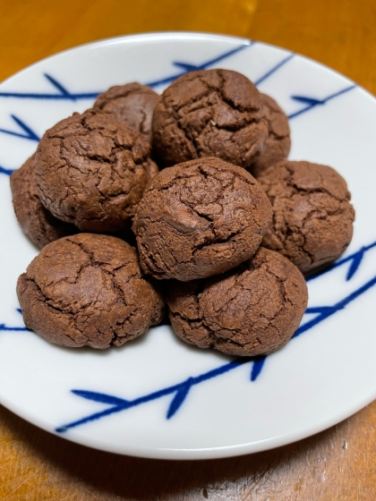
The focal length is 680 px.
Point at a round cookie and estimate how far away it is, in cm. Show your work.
Pixel: (89, 292)
Opposite edges: (17, 284), (162, 301)
Size in the image = sqrt((162 - 17)^2 + (301 - 284)^2) = 146 px
Real size ≈ 4.7 cm
Depth = focal length * real size / size in the image = 680 * 4.7 / 146 = 21.9 cm
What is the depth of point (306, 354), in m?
0.22
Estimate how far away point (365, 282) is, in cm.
23.8
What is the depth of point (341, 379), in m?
0.21
